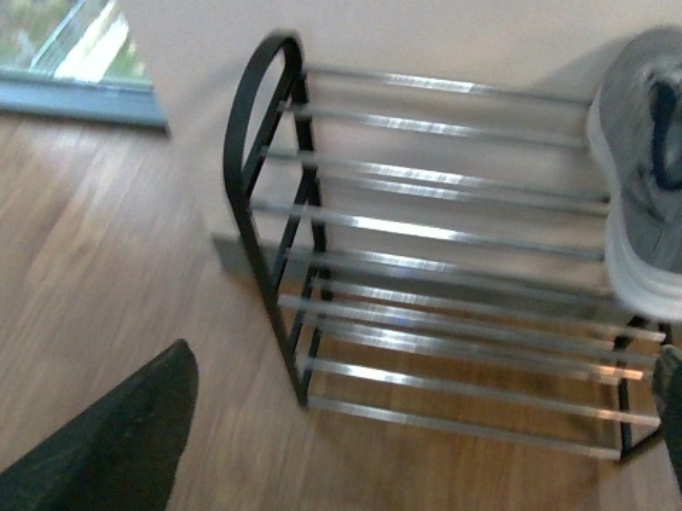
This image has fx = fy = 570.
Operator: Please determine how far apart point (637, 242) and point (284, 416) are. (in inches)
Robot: Point (637, 242) and point (284, 416) are 24.7 in apart.
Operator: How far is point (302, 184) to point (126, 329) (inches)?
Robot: As the crow flies, point (302, 184) to point (126, 329) is 19.1 in.
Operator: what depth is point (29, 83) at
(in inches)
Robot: The camera sees point (29, 83) at a depth of 50.2 in.
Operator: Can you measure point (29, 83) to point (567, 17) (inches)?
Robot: distance from point (29, 83) to point (567, 17) is roughly 47.9 in
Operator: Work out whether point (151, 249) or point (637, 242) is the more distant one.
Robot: From the camera's viewpoint, the farther of point (151, 249) and point (637, 242) is point (151, 249).
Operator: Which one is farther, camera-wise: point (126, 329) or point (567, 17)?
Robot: Of the two, point (126, 329) and point (567, 17), the farther is point (126, 329).
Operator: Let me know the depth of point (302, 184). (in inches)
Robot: The distance from the camera to point (302, 184) comes out to 24.9 in.
